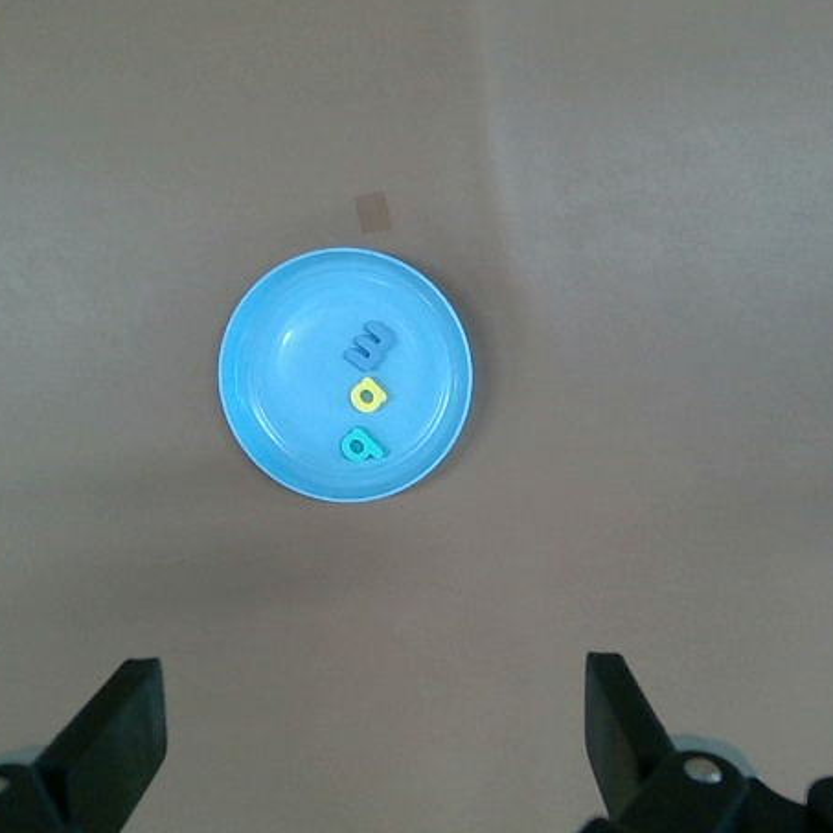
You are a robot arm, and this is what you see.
<question>With the gripper opened to 31 centimetres, will the blue plate located at (346, 374) fit between the fingers?</question>
<answer>yes</answer>
<question>What's the distance to the blue plate located at (346, 374) from the camera position (centimeters)?</question>
<answer>roughly 57.5 centimetres</answer>
